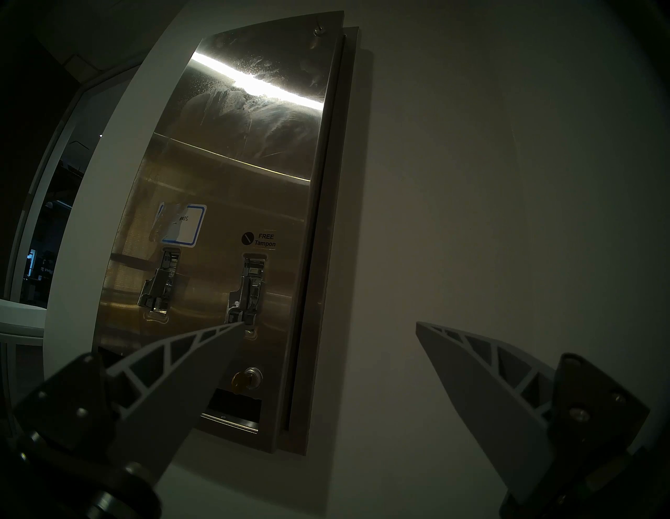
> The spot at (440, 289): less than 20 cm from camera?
no
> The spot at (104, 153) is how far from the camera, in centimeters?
49.4 cm
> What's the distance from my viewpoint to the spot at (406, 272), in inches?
12.4 in
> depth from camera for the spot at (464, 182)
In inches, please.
13.1 in
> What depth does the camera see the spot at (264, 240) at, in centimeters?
29.4 cm
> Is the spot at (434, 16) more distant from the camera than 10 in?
yes
